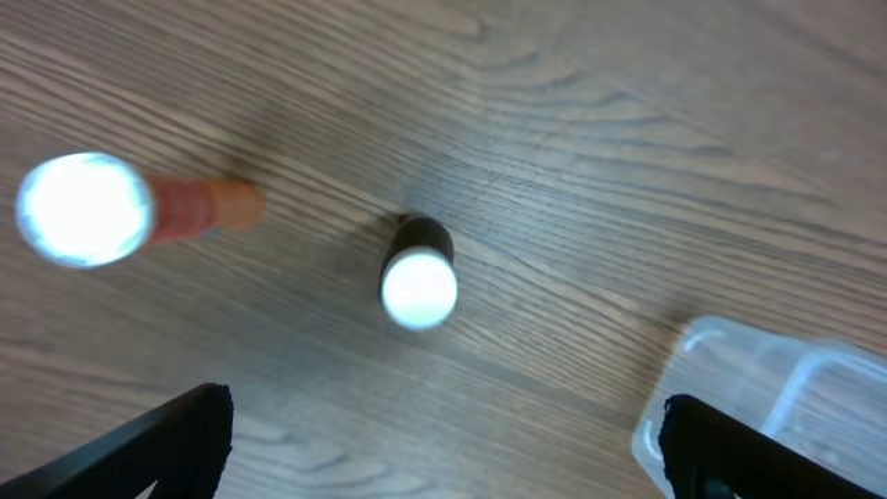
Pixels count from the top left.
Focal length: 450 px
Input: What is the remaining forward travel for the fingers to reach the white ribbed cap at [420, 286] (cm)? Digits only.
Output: 7.9
